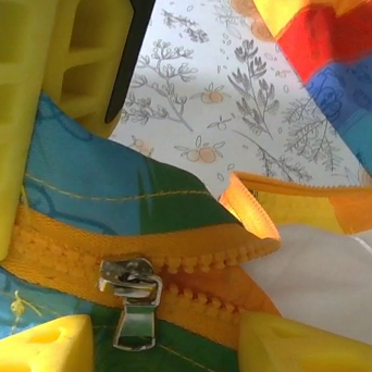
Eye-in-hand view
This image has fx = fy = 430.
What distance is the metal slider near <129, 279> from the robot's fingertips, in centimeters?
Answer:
Looks like 1.9 centimeters.
